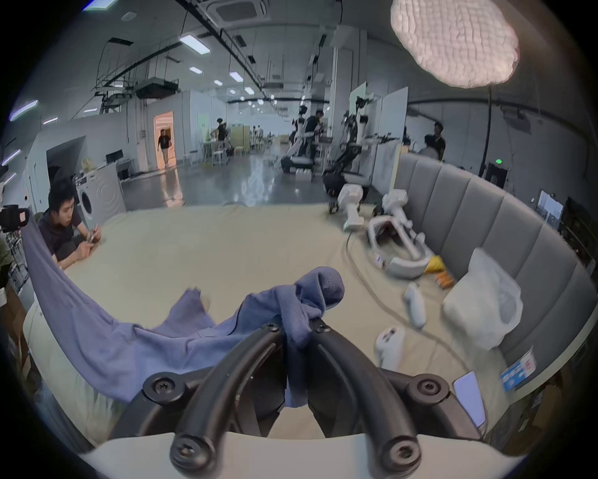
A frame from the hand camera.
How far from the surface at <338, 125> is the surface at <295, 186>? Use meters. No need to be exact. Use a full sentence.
The 3D distance between the surface at <295, 186> and the surface at <338, 125> comes to 3.3 m.
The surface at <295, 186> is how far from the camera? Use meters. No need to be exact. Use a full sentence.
The z-distance from the camera to the surface at <295, 186> is 3.0 m.
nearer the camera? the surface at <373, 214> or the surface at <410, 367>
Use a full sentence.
Looking at the surface at <373, 214> and the surface at <410, 367>, what sits nearer the lens is the surface at <410, 367>.
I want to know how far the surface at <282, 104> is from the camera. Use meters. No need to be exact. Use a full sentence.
In camera coordinates, the surface at <282, 104> has a depth of 5.3 m.
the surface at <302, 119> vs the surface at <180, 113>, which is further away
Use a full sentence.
Between the surface at <302, 119> and the surface at <180, 113>, the greater distance from the camera belongs to the surface at <180, 113>.
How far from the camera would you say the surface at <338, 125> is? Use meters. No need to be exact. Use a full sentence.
From the viewpoint of this photo, the surface at <338, 125> is 4.6 m away.
